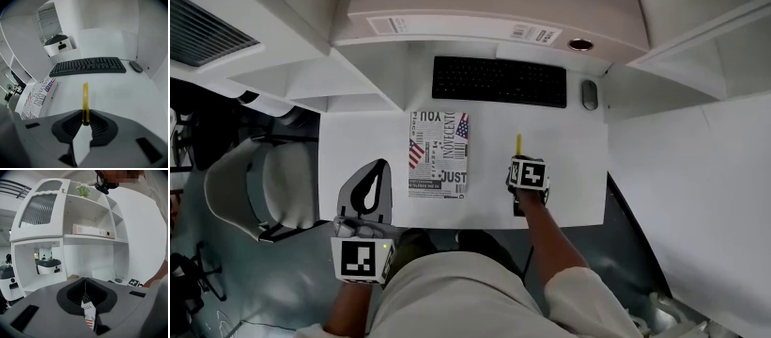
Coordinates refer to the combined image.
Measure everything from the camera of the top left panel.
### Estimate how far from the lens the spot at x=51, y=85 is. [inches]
7.3 in

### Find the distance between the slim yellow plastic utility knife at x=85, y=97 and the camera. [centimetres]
11.6 cm

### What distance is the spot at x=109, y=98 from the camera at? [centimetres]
14.4 cm

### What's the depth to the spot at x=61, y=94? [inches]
7.5 in

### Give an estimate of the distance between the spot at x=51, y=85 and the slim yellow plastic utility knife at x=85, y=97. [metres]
0.157 m

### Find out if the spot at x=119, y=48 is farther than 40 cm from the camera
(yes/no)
no

